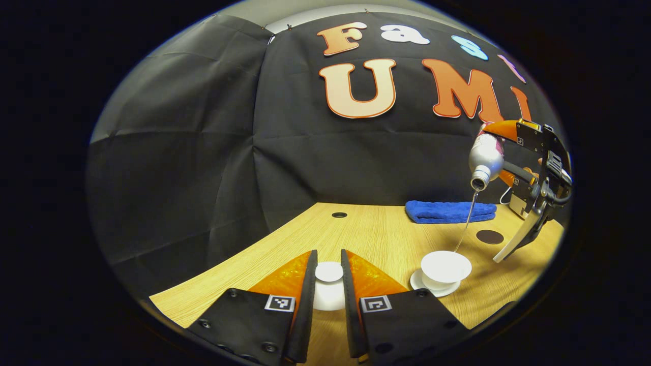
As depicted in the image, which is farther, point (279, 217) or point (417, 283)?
point (279, 217)

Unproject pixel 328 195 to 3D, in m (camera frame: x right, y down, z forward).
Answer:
(0.012, 0.046, 0.719)

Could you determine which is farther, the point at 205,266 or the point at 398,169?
the point at 398,169

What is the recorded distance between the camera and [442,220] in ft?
1.374

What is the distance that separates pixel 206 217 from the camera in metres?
0.419

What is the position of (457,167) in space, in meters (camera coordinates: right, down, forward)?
(0.522, -0.085, 0.485)

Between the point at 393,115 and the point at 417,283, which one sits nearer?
the point at 417,283

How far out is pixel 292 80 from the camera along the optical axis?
596 millimetres

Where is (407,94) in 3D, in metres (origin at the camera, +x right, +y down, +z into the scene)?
(0.311, -0.402, 0.474)

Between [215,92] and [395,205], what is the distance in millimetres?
881

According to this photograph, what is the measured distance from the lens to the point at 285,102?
0.626 m

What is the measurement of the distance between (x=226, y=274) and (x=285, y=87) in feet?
2.634

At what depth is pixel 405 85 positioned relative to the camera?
0.462m

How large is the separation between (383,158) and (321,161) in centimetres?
25.1

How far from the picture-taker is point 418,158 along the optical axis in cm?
54.5

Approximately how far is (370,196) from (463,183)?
0.420 meters

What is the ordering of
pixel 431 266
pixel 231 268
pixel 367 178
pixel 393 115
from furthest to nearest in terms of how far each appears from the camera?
pixel 367 178 > pixel 393 115 > pixel 231 268 > pixel 431 266

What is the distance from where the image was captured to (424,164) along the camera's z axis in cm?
54.3

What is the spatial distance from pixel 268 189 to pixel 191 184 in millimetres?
380

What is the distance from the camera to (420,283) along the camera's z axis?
0.569ft

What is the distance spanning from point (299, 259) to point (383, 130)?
1.920ft

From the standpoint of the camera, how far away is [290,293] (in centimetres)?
7.5

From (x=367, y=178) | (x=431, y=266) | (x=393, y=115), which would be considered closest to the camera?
(x=431, y=266)
